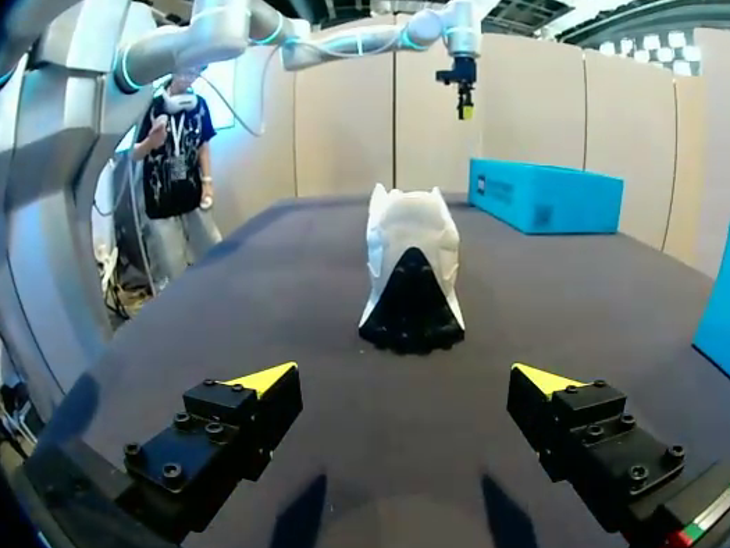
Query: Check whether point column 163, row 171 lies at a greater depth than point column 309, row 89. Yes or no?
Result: no
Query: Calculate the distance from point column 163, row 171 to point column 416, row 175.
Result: roughly 151.1 cm
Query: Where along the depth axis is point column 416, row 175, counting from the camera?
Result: roughly 178.8 cm
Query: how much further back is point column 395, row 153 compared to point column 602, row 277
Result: roughly 140.4 cm
